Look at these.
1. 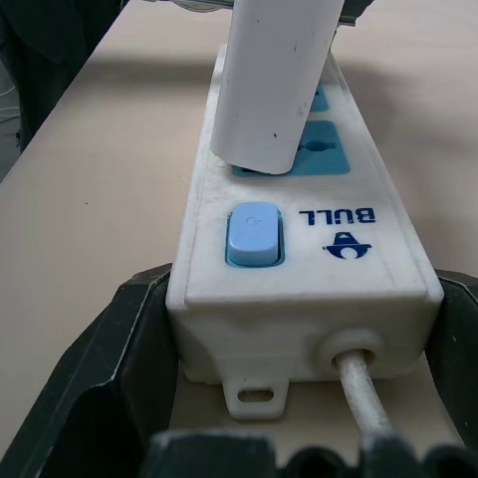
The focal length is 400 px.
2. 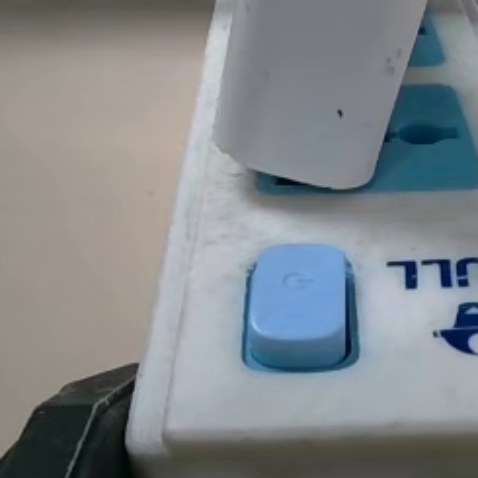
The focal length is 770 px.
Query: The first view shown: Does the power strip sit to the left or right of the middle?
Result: Right
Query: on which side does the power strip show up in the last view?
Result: Right
